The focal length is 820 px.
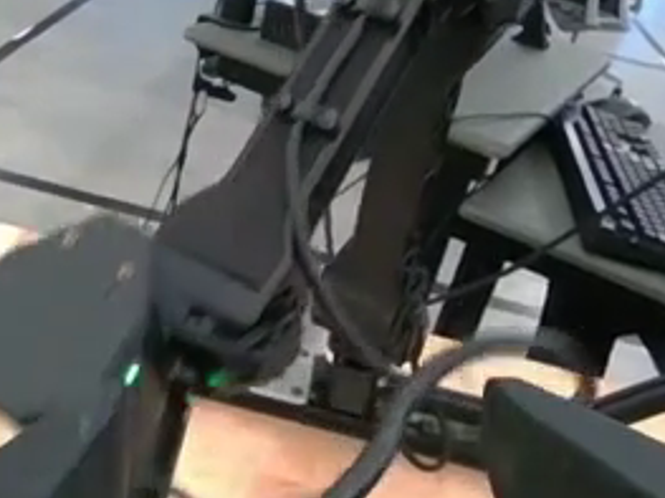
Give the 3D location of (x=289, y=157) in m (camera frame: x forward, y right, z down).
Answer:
(0.362, -0.020, -0.040)

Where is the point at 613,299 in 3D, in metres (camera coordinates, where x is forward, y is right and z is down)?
(0.948, 0.305, 0.057)

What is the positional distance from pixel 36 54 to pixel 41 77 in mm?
271

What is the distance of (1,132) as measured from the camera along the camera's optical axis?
2855 millimetres

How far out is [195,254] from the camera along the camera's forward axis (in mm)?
343

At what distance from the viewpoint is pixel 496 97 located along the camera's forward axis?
3.576ft

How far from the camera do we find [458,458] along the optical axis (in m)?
0.70

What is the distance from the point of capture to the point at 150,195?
8.955ft

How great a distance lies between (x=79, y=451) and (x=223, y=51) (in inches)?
41.19

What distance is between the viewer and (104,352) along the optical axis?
0.824 feet

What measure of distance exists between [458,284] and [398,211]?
47.8 cm

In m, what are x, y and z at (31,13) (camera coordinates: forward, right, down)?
(4.003, -1.526, -1.193)

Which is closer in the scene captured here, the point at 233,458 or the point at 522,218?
the point at 233,458

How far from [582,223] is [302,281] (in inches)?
27.26

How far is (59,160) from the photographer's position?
2790 mm

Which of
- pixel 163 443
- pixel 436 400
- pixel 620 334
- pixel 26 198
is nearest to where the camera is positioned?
pixel 163 443

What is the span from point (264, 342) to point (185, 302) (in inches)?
1.39

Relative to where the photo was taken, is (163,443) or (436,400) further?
(436,400)

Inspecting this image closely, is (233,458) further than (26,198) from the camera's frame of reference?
No

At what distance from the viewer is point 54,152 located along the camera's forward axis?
281.6 centimetres

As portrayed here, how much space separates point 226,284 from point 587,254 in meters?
0.70

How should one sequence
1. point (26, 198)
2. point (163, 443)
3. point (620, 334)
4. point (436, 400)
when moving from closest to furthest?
point (163, 443) < point (436, 400) < point (620, 334) < point (26, 198)

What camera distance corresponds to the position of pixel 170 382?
30.2cm
